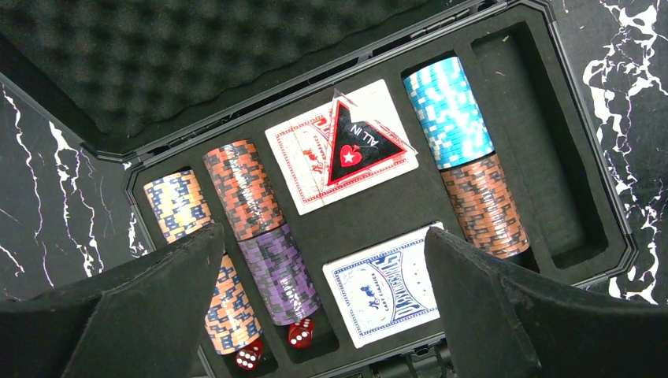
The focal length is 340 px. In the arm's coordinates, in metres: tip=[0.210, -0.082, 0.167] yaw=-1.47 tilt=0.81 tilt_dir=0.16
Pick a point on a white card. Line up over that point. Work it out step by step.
White card: at (379, 281)
Where the gripper would land: (332, 207)
Offset right in the picture ~ 0.034 m
Offset up in the picture ~ -0.053 m
Picture right, in the arm's axes = (cos(yaw), sin(yaw)) = (cos(-1.47), sin(-1.47)) = (0.101, -0.995)
Picture up, in the arm's axes = (-sin(yaw), cos(yaw)) = (0.995, 0.101)
Move = offset right * picture right + offset up * picture up = 0.034 * (0.101, -0.995) + (-0.053) * (0.995, 0.101) = (-0.049, -0.039) m
New position = tip + move = (0.210, -0.082) + (-0.049, -0.039) = (0.161, -0.121) m
Distance to move = sqrt((-0.049)**2 + (-0.039)**2) = 0.063 m
Already lined up (within 0.02 m)? 0.063 >= 0.02, so no
